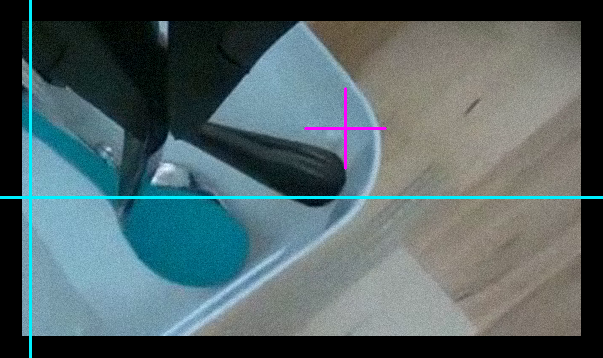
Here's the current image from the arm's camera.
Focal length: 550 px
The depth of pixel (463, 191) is 22.0 cm.
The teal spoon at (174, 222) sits 20.1 cm from the camera.
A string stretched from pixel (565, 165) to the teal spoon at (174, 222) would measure 14.5 cm.
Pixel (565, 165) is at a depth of 21.9 cm.
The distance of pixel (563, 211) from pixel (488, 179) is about 2.8 cm.
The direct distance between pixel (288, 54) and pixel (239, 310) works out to 10.5 cm.
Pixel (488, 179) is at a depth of 22.0 cm.
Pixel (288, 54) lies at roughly 22.1 cm from the camera.
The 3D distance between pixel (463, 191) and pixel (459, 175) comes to 0.6 cm.
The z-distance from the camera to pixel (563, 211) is 21.8 cm.
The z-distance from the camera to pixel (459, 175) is 22.1 cm.
